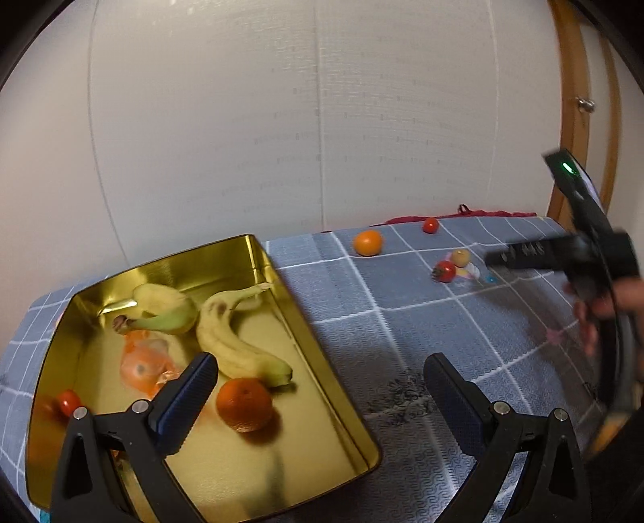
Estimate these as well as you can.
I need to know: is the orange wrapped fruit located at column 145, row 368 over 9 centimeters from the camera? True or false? true
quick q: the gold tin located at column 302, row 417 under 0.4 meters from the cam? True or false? true
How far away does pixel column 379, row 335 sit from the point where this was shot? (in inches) about 8.9 inches
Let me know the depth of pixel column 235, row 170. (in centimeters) about 34.4 centimeters
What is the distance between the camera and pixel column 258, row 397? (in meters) about 0.144 meters
